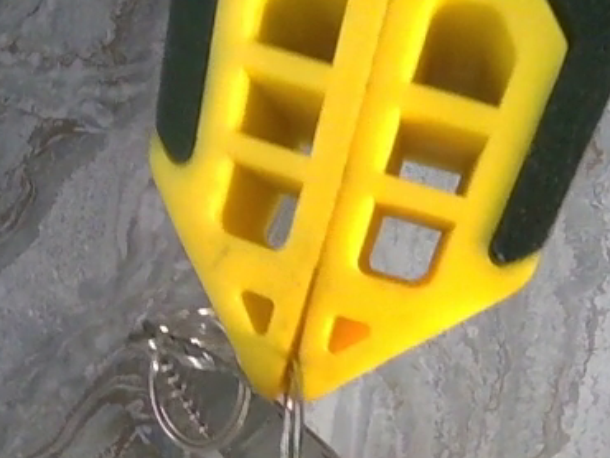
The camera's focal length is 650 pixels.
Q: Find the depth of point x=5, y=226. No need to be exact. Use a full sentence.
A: The camera sees point x=5, y=226 at a depth of 35 cm.
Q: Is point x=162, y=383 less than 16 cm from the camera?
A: no
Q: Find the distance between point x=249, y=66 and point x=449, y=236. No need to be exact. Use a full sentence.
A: Going straight from point x=249, y=66 to point x=449, y=236 covers 3 cm.
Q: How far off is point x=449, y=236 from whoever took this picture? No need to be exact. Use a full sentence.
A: Relative to the camera, point x=449, y=236 sits at a depth of 8 cm.
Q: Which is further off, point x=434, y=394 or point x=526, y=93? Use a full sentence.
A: Comparing how far point x=434, y=394 and point x=526, y=93 are from the camera, the farther is point x=434, y=394.
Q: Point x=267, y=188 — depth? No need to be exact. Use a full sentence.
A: The estimated depth of point x=267, y=188 from the camera is 10 cm.
